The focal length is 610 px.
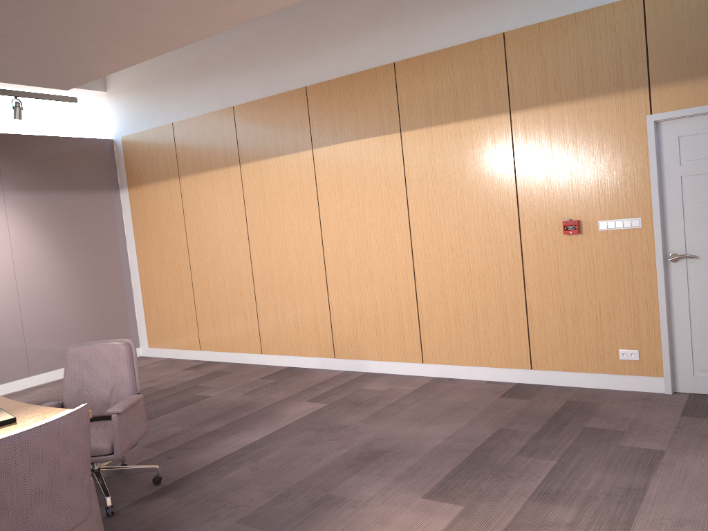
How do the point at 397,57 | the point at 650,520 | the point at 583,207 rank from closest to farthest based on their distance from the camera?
the point at 650,520, the point at 583,207, the point at 397,57

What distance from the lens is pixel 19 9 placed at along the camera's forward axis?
3.78 meters

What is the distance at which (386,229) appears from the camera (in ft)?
19.9

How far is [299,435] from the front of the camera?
4695 millimetres

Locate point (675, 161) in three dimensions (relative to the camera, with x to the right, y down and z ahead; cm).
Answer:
(242, -78, 461)

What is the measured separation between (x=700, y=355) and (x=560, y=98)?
7.47ft

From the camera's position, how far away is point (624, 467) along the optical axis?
3587mm

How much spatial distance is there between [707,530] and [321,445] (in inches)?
96.9

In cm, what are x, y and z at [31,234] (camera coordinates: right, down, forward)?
(-393, -38, 747)

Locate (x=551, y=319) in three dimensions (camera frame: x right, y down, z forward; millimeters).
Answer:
(1687, 464, 5239)

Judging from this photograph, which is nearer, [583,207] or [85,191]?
[583,207]

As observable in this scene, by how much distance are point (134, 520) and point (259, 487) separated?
744 millimetres

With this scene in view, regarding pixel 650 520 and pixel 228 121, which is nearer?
pixel 650 520

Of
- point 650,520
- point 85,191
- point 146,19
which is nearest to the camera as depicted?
point 650,520

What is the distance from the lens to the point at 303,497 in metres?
3.62

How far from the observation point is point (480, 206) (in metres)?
5.48

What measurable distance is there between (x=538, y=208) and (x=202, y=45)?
4.46 m

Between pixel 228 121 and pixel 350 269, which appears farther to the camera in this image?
pixel 228 121

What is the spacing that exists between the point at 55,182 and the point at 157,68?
193 cm

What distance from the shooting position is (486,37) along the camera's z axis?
527cm

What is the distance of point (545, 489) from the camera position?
3.41m

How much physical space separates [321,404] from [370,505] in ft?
6.77

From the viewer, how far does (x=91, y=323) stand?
318 inches
